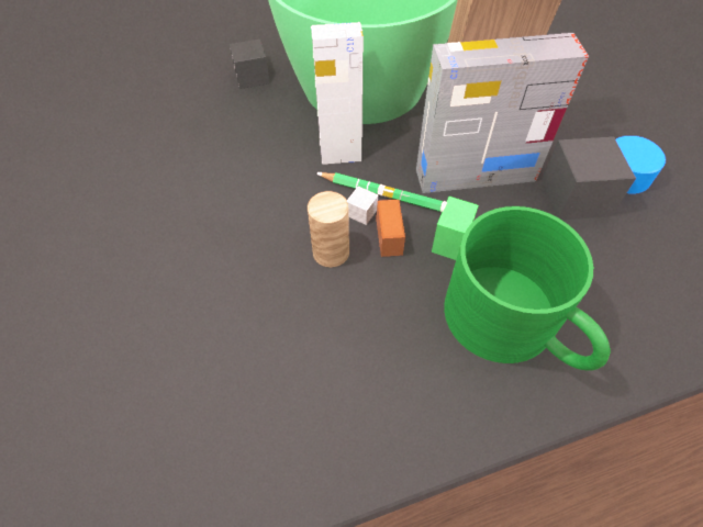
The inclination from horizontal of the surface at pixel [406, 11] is 76°.
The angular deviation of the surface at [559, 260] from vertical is 0°.
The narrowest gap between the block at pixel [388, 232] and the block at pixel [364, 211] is 0.2 inches.
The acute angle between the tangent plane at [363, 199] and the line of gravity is 90°.
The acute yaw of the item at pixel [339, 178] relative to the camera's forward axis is 69°.
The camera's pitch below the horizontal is 56°.
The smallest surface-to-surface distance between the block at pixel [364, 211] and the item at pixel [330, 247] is 1.1 inches.
